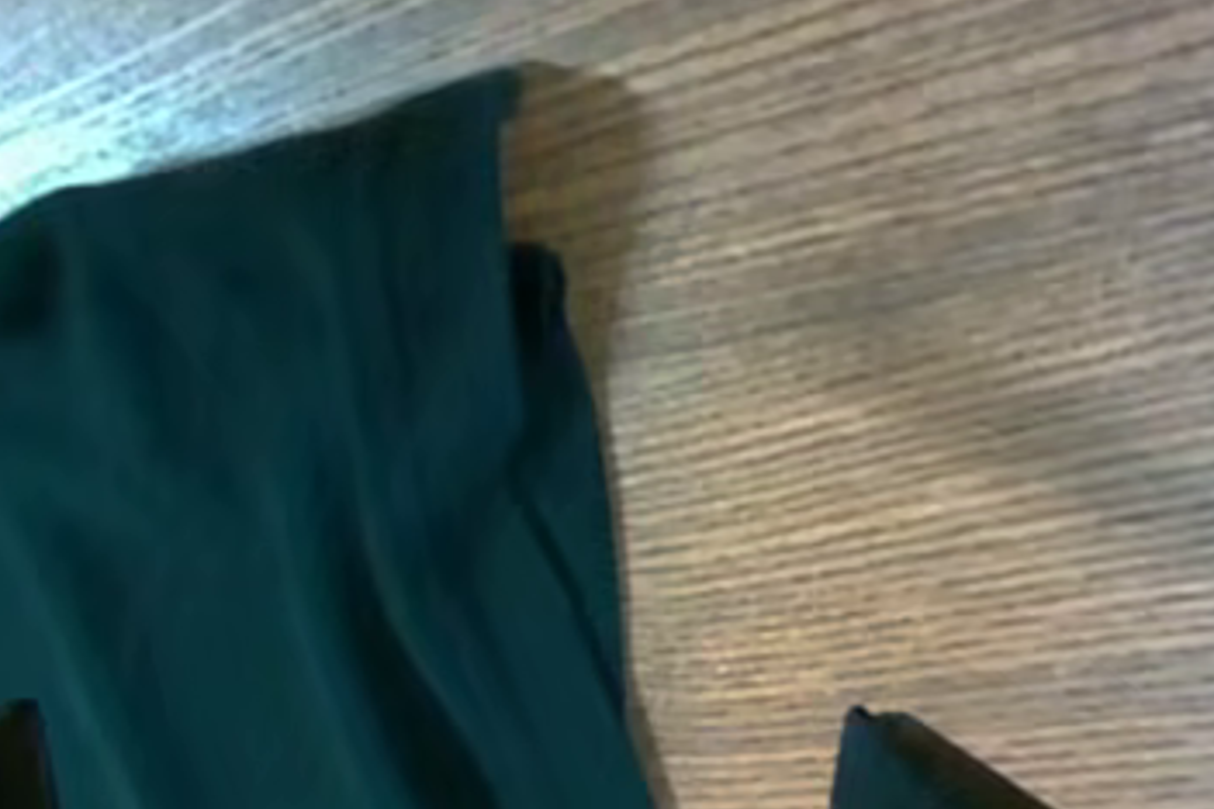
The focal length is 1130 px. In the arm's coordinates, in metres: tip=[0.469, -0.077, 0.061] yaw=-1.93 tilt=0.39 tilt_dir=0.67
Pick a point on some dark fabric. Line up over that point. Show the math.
Dark fabric: pixel (160, 485)
Going straight down, the gripper lands at: (636, 485)
Gap right in the picture ≈ -0.081 m
Gap up in the picture ≈ -0.011 m
Picture right, in the arm's axes = (cos(yaw), sin(yaw)) = (cos(-1.93), sin(-1.93)) = (-0.352, -0.936)
Picture up, in the arm's axes = (-sin(yaw), cos(yaw)) = (0.936, -0.352)
Move = gap right × picture right + gap up × picture up = -0.081 × (-0.352, -0.936) + (-0.011) × (0.936, -0.352) = (0.018, 0.080) m
Target = tip + move = (0.469, -0.077) + (0.018, 0.080) = (0.487, 0.003) m
Length of the move = √(0.018² + 0.080²) = 0.082 m
Lined up to begin with (within 0.02 m)? 0.082 ≥ 0.02, so no
